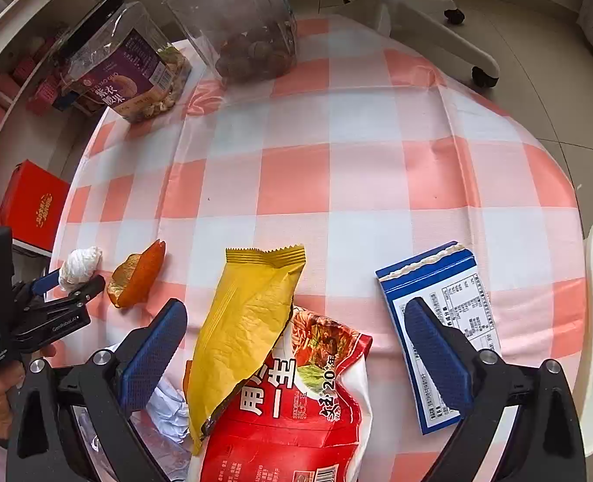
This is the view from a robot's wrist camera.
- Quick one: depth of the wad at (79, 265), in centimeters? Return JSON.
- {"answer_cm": 22.7}
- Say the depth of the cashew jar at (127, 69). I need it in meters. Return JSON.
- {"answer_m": 0.197}
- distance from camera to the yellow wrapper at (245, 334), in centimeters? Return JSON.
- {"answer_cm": 12.9}
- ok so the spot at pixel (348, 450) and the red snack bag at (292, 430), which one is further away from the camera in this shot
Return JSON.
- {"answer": "red snack bag at (292, 430)"}
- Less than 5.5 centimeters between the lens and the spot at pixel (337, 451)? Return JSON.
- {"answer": false}
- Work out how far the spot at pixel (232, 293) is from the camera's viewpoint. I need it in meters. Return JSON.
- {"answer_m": 0.156}
